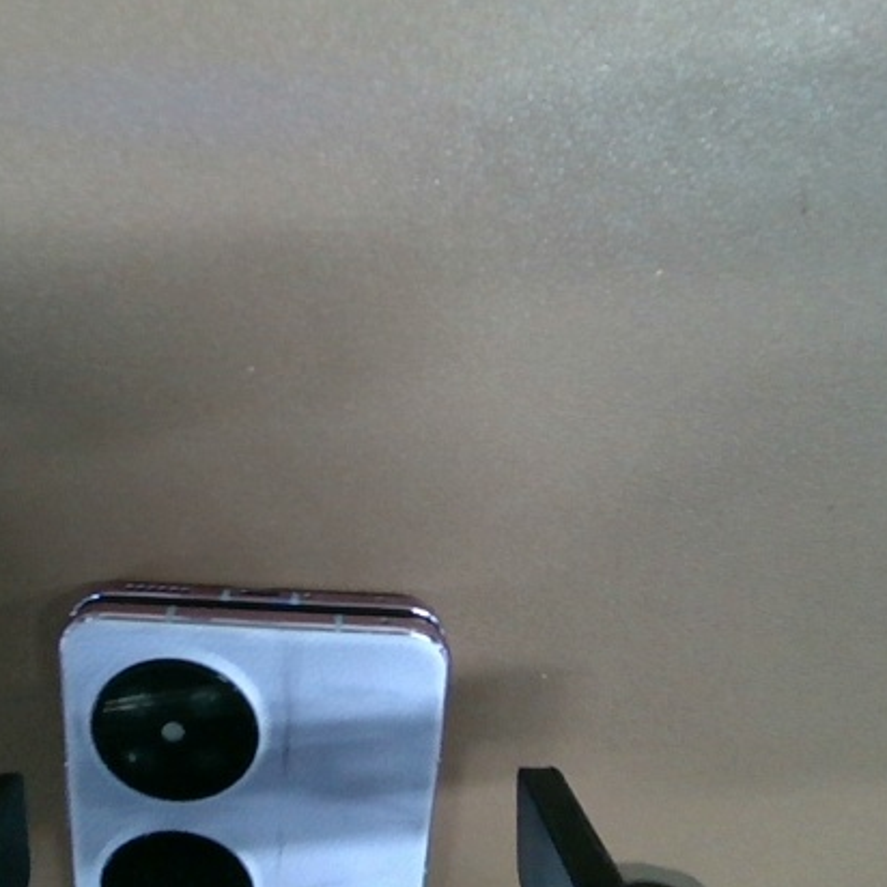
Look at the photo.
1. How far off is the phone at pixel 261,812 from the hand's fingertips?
0.2 inches
